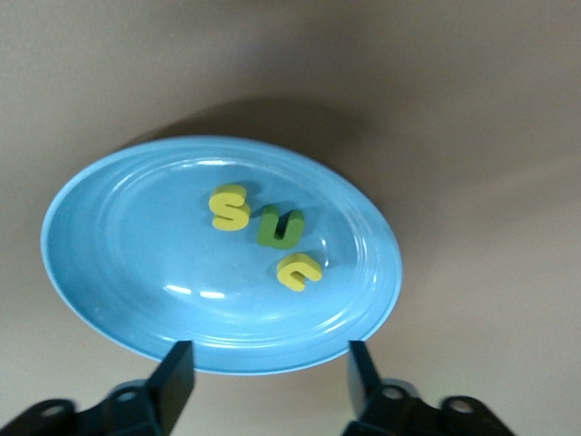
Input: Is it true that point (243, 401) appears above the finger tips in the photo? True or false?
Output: False.
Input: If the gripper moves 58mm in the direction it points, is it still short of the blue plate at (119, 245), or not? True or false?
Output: false
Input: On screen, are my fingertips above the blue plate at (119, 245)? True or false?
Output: False.
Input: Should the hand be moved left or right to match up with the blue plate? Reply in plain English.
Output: The blue plate is positioned to the gripper's left.
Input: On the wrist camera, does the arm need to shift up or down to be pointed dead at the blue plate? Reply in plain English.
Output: For pointing at the blue plate, the required shift in the wrist image is up.
